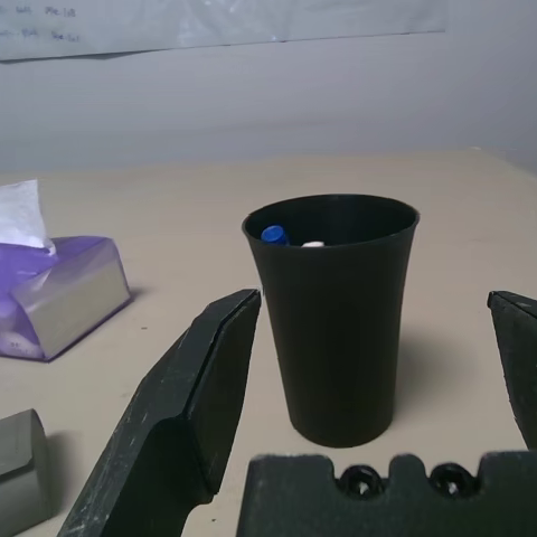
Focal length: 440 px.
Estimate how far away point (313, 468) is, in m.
0.061
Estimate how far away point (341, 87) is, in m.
1.288
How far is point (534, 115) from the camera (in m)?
1.360
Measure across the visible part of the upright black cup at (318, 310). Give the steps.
Physical size: about 13.1 cm
Endpoints: (302, 436), (334, 195)
Apparent size = sqrt((334 - 302)^2 + (436 - 195)^2) = 243 px
